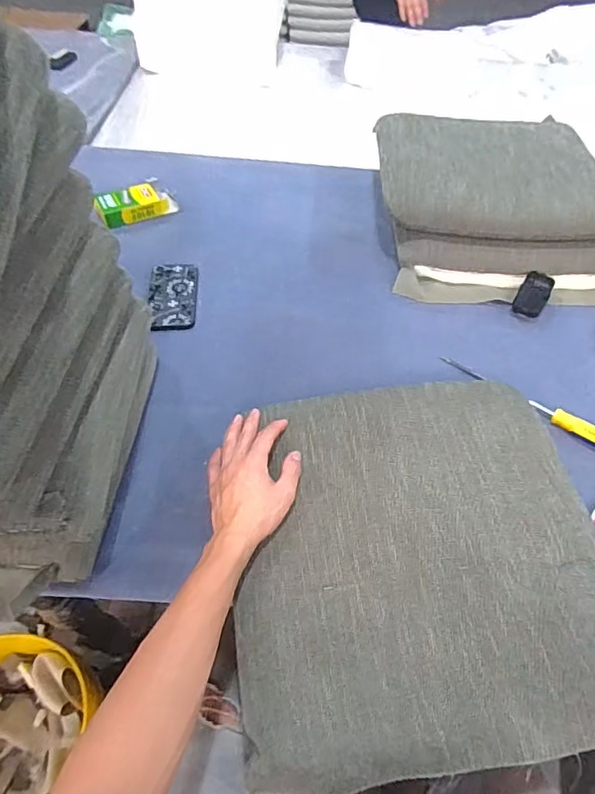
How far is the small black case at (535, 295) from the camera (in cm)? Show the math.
Edges: (543, 273), (521, 317)
Real size ≈ 9.0 cm
Size in pixels = √((543 - 521)² + (317 - 273)²) = 49 px
Focal length ≈ 500 px
Depth = focal length · real size / size in pixels = 500 · 9.0 / 49 = 91.8 cm
